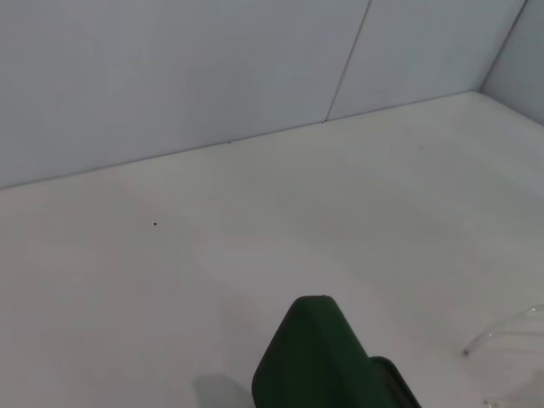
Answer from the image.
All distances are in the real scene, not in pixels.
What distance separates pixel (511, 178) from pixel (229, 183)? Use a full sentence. The 3D distance between pixel (511, 178) and pixel (229, 183) comes to 338mm.
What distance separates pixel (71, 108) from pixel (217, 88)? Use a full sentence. The 3D distance between pixel (71, 108) and pixel (217, 88) comes to 125mm.
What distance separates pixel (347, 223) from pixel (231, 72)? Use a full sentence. The 3D distance between pixel (347, 223) and pixel (231, 72) comes to 162mm.
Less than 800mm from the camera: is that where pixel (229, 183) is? Yes
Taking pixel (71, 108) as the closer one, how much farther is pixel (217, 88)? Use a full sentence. The front-to-back separation from pixel (71, 108) back to pixel (217, 88) is 74mm.
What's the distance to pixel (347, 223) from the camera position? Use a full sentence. Pixel (347, 223) lies at roughly 460mm from the camera.
